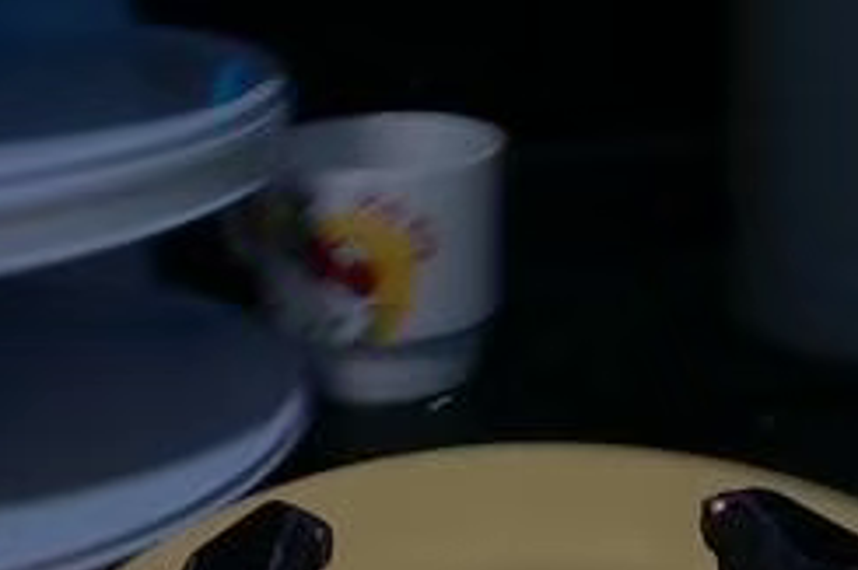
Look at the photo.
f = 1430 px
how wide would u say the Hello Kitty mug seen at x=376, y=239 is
8.6 centimetres
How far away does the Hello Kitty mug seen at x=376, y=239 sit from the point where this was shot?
45.5 centimetres
